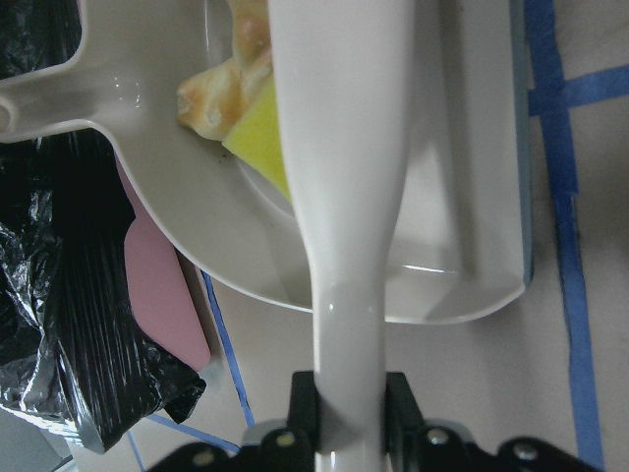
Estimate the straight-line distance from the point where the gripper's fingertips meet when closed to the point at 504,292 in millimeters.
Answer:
83

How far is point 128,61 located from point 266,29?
6.7cm

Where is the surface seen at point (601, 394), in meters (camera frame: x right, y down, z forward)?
(0.118, 0.068, 0.189)

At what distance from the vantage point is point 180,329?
31.7cm

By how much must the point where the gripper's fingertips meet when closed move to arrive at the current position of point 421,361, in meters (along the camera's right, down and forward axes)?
(0.042, 0.007, 0.078)

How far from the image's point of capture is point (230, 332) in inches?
12.63

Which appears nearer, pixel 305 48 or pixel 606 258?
pixel 305 48

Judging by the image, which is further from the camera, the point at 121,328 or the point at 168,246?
the point at 168,246

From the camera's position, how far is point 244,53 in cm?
20.0

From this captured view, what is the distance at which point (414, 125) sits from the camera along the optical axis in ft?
0.636

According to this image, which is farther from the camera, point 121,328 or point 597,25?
point 121,328

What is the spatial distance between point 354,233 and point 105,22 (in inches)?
5.84

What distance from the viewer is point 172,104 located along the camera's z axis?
0.221 meters

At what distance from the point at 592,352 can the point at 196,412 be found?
324 millimetres

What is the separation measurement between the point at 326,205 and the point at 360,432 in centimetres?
6.9

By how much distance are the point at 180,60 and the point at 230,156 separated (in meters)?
0.052

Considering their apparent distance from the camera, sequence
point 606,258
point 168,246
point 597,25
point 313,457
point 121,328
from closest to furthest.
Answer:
point 313,457 < point 597,25 < point 606,258 < point 121,328 < point 168,246

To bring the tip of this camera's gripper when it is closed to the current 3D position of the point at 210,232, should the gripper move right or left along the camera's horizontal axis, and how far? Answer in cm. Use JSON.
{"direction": "left", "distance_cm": 6.3}

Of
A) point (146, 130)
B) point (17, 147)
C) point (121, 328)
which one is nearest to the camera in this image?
point (146, 130)

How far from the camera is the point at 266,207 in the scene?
0.239 m

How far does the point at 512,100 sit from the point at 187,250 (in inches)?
5.74

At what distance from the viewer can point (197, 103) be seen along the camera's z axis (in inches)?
8.58

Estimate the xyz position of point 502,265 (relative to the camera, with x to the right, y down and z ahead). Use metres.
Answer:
(0.077, 0.014, 0.193)

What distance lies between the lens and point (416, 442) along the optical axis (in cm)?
11.1

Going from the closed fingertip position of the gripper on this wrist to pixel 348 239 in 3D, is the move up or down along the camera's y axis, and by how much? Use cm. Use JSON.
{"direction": "up", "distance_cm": 5.8}

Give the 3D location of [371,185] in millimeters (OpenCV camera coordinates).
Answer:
(15, -13, 129)

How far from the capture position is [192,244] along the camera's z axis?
8.06 inches
